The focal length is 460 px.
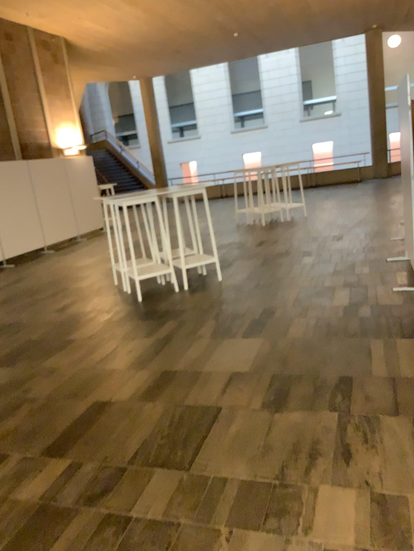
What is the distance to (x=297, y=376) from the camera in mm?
3049

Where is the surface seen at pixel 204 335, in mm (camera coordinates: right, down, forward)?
(-10, 573, 4000)

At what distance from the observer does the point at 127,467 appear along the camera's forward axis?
7.68ft

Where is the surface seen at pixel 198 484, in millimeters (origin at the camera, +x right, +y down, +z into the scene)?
(-35, 996, 2145)

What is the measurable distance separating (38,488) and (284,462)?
1205mm

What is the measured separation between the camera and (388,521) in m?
1.80

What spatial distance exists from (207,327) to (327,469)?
220 cm

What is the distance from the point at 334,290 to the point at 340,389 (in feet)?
6.46

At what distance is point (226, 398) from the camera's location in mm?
2900

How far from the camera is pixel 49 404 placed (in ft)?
10.3

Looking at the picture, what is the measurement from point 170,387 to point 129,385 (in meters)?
0.32

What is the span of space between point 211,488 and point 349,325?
6.90 feet

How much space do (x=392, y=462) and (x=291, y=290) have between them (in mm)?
2823

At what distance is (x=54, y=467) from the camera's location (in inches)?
95.9

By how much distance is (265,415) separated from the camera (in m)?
2.64

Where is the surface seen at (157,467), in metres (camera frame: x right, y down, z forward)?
(-0.24, 0.99, 2.31)

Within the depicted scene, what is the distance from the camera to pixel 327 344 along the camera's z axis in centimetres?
348

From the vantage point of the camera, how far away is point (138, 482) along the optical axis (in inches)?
87.2
